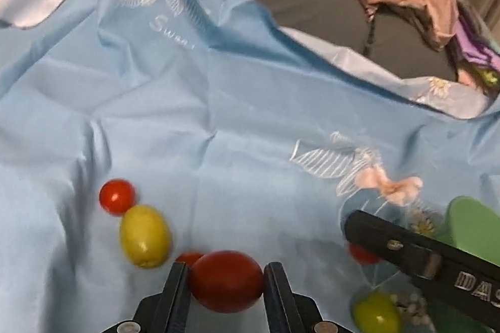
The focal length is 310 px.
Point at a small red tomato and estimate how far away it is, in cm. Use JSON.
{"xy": [117, 195], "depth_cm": 21.5}
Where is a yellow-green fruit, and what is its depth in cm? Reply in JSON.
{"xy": [145, 234], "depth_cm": 19.2}
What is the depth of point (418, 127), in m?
0.489
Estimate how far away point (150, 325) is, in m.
0.080
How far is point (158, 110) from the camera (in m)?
0.279
